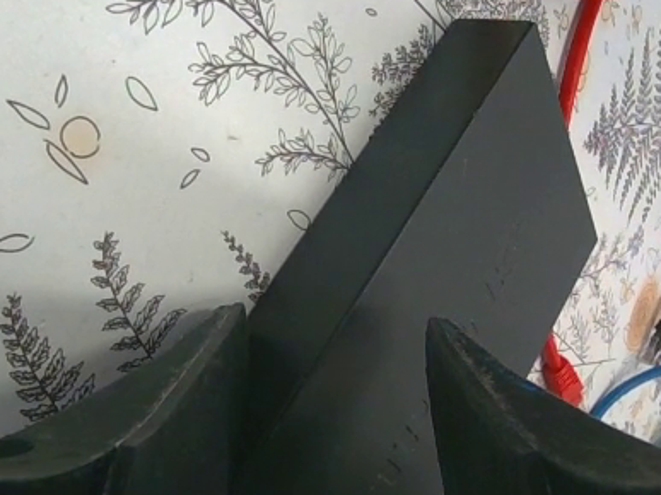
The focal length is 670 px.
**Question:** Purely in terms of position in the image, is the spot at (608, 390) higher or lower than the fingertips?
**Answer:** lower

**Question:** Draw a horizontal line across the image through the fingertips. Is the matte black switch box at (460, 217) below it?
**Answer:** no

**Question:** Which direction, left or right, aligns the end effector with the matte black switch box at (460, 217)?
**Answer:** right

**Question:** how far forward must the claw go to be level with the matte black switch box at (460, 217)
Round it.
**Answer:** 3 centimeters

